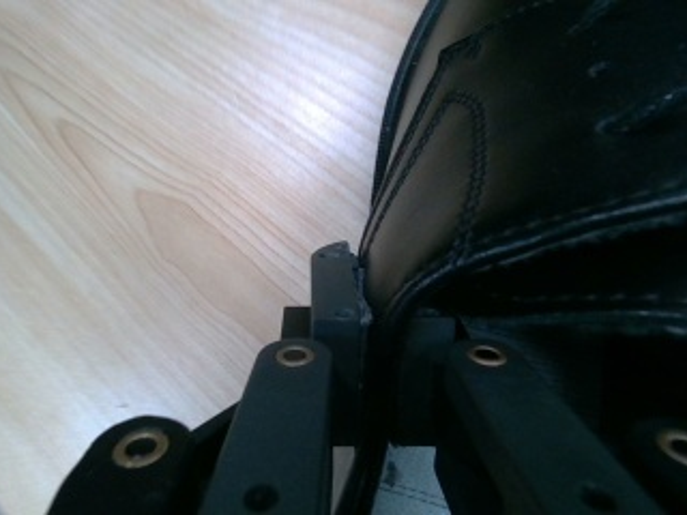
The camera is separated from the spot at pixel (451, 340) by 8.0 cm.
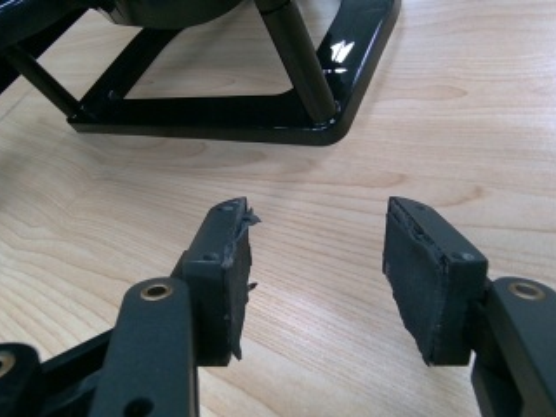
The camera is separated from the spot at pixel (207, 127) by 24.8 cm.
